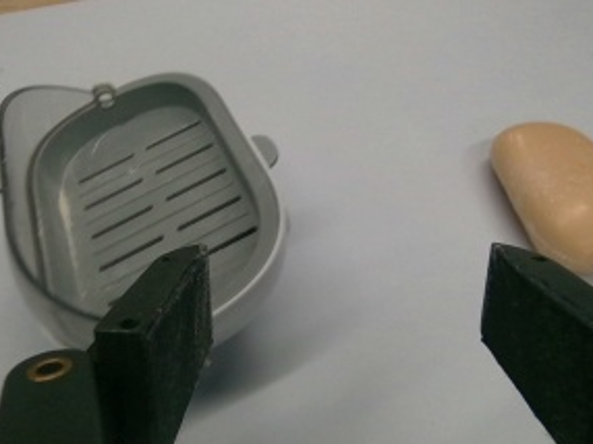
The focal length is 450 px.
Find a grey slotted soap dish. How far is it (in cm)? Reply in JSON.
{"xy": [133, 179], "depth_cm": 18.5}
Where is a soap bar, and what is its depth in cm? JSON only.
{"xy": [577, 204], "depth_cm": 19.6}
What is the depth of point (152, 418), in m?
0.068
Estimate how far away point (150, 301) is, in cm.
7.4
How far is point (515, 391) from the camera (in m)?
0.168
